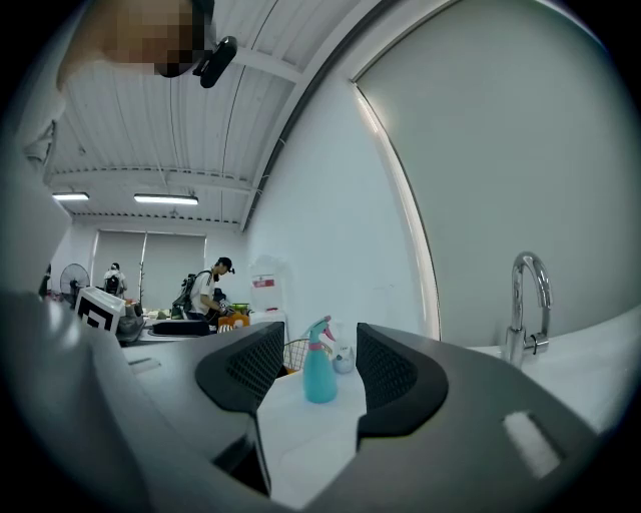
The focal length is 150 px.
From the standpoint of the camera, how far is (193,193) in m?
2.279

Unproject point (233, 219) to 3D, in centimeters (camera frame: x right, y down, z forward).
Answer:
(-227.4, -82.0, 355.7)

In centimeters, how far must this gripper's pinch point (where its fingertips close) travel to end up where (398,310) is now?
43.6

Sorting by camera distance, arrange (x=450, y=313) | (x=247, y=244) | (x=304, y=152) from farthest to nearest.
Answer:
(x=247, y=244), (x=304, y=152), (x=450, y=313)

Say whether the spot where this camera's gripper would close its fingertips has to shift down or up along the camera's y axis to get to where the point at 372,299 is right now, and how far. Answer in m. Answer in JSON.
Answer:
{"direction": "down", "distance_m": 0.121}

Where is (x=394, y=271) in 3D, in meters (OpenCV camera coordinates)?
(0.235, 0.063, 0.461)

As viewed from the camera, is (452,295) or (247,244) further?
(247,244)

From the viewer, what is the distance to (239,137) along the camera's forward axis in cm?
147.9

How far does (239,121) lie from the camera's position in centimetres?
127.2

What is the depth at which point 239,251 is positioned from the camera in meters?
3.648

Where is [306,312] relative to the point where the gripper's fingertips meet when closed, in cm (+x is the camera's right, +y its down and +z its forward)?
(-8.6, 32.9, 80.5)

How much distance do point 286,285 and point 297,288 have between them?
0.695 feet

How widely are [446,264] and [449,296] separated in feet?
0.374

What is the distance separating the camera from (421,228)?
51.9cm

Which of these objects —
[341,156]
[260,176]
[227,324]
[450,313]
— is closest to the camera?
[450,313]

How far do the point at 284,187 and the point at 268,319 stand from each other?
1195mm

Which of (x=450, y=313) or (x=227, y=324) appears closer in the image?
(x=450, y=313)

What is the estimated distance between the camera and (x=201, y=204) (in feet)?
8.741

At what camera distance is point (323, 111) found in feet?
2.925

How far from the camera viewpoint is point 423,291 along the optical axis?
0.436m

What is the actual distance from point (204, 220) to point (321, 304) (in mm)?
4099

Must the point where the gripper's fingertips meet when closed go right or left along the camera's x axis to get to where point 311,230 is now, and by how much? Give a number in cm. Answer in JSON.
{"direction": "left", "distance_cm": 5.2}

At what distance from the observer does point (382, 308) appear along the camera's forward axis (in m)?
0.486

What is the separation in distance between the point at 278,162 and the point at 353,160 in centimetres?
139.9

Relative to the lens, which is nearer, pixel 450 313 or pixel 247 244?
pixel 450 313

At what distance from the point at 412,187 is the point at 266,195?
1942 millimetres

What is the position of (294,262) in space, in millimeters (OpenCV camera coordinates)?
(-196, 77, 1097)
